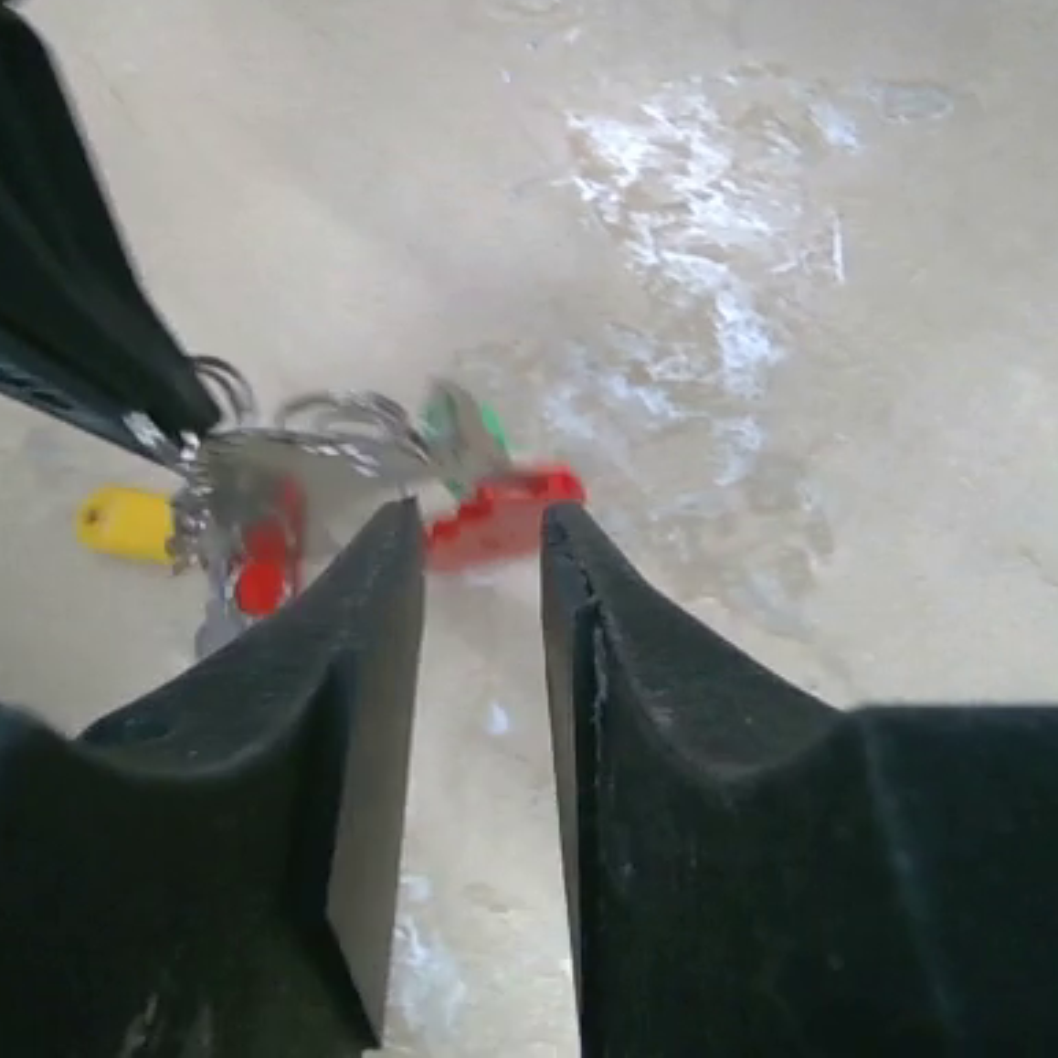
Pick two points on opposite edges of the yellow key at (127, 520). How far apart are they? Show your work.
Real size ≈ 2.2 cm
Edge pixels: (122, 556), (132, 488)
Size in pixels = √((132 - 122)² + (556 - 488)²) = 69 px
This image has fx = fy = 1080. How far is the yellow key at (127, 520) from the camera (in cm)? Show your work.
Depth = focal length · real size / size in pixels = 1080 · 2.2 / 69 = 34.4 cm
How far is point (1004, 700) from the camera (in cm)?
28.1
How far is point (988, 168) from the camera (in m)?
0.312
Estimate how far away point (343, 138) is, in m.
0.370
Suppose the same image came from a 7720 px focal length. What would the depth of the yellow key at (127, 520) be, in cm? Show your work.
Depth = focal length · real size / size in pixels = 7720 · 2.2 / 69 = 246.1 cm
